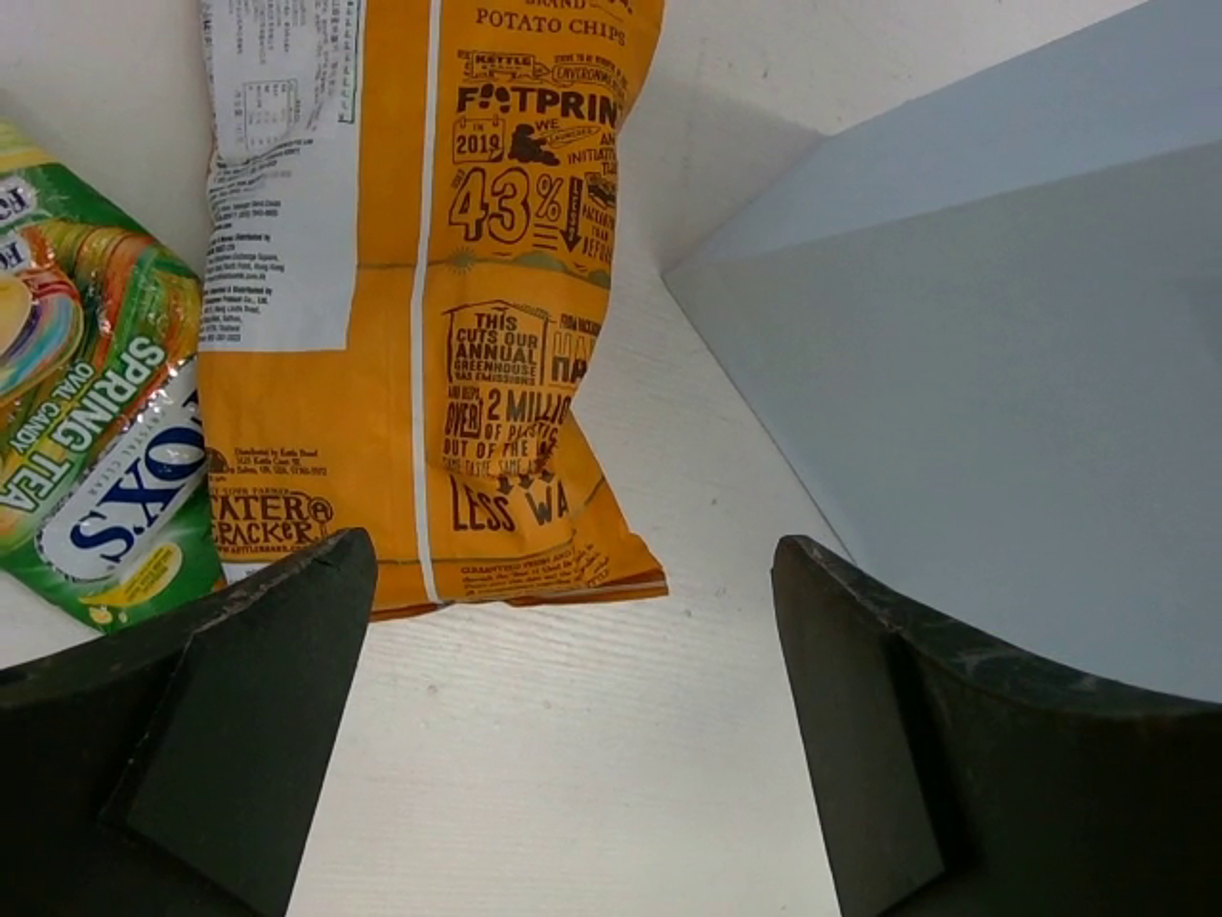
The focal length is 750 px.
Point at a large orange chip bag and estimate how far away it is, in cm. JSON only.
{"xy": [413, 186], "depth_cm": 24.3}
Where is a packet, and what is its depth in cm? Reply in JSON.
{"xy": [104, 501], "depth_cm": 25.9}
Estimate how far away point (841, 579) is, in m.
0.113
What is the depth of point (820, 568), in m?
0.119
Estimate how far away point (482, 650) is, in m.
0.335
